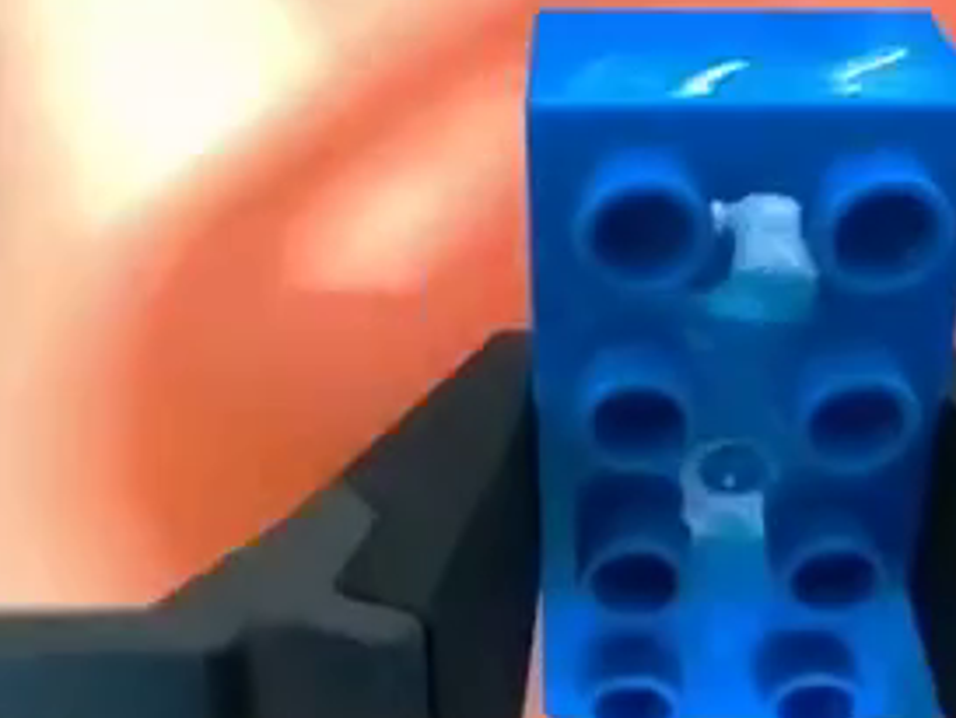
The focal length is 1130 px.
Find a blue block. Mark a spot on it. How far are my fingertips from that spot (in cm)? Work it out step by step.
Where the fingertips would meet: pixel (703, 409), depth ≈ 10.9 cm
Blue block: pixel (754, 366), depth ≈ 8.4 cm
Forward = object depth - fingertip depth = 8.4 - 10.9 = -2.5 cm
Right of the fingertips ≈ 0.1 cm
Down from the fingertips ≈ -0.7 cm
Distance = √(forward² + right² + down²) = √((-2.5)² + 0.1² + (-0.7)²) = 2.6 cm
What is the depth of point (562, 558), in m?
0.092
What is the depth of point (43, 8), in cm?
38.7
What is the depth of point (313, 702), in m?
0.044
